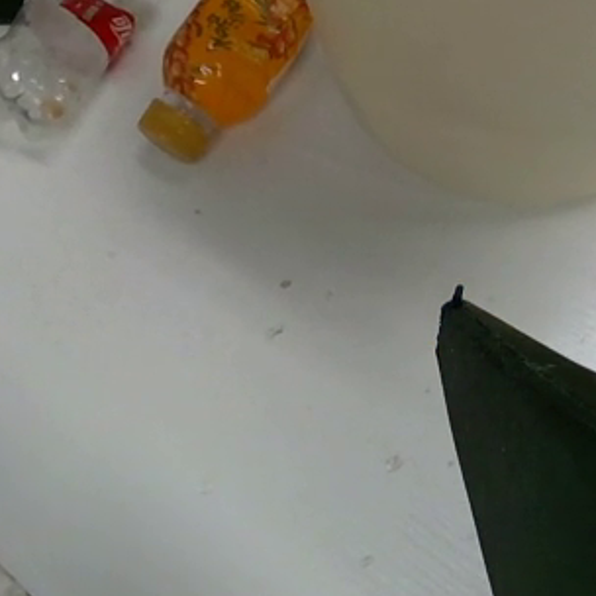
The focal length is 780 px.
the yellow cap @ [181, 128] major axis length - 4.0 cm.
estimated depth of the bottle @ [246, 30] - 43.3 cm.
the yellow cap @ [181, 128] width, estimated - 2.8 cm.
